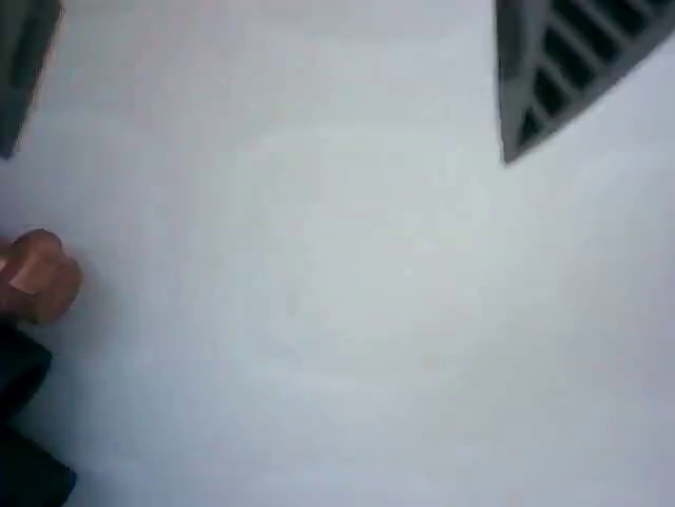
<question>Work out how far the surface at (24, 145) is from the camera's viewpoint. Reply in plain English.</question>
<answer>I'd estimate 19.6 centimeters.</answer>
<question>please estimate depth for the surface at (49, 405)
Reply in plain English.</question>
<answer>It's roughly 20.1 centimeters from the lens.</answer>
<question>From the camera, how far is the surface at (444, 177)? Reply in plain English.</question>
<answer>The surface at (444, 177) sits about 21.0 centimeters away.</answer>
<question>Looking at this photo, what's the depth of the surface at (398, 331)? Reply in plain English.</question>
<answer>Close to 21.2 centimeters.</answer>
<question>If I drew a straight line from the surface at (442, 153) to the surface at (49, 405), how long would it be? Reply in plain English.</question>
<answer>The distance is about 19.7 centimeters.</answer>
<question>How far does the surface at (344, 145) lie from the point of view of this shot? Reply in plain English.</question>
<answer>About 20.6 centimeters from the camera.</answer>
